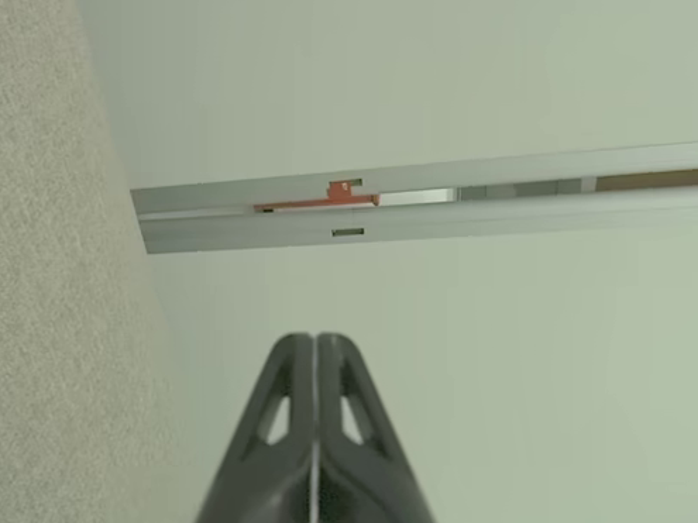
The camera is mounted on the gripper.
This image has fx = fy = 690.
| camera-nearest of the surface at (x=632, y=148) and the surface at (x=450, y=409) | the surface at (x=632, y=148) |
| the surface at (x=470, y=243) depth from viewpoint | 769 mm |
| distance from camera to the surface at (x=615, y=168) | 735 mm |
| farther of the surface at (x=516, y=492) and the surface at (x=394, y=144) | the surface at (x=516, y=492) |
